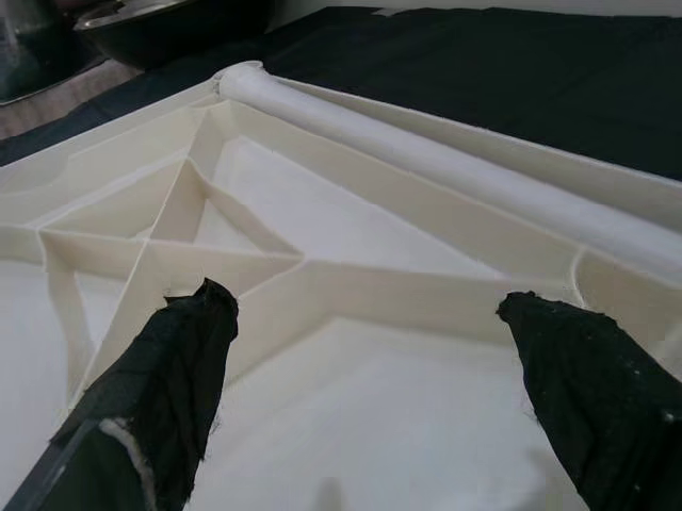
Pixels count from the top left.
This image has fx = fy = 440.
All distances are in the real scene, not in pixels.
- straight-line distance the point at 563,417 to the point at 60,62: 109.2 cm
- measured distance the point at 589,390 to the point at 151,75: 73.9 cm
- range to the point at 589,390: 7.1 cm
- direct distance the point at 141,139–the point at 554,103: 33.9 cm
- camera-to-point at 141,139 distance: 38.5 cm
